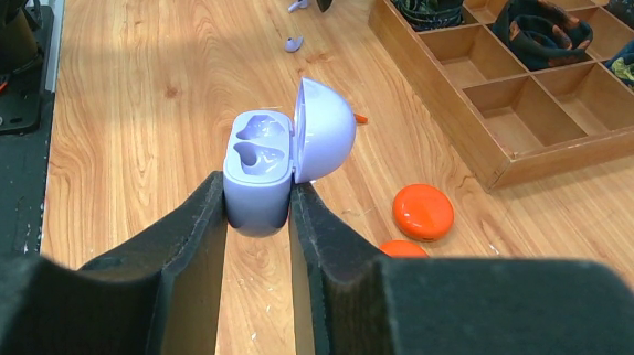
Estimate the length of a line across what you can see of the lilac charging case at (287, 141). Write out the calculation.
Real size ≈ 4.6 cm
Opposite edges: (226, 205), (335, 93)
Size in the image = √((335 − 226)² + (205 − 93)²) = 156 px
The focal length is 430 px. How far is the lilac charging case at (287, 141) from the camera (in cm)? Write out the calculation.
Depth = focal length × real size ÷ size in the image = 430 × 4.6 ÷ 156 = 12.7 cm
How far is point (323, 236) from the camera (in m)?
0.090
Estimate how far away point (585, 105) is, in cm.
45.5
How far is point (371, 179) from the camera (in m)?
0.387
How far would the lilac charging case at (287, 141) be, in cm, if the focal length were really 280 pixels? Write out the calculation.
Depth = focal length × real size ÷ size in the image = 280 × 4.6 ÷ 156 = 8.3 cm
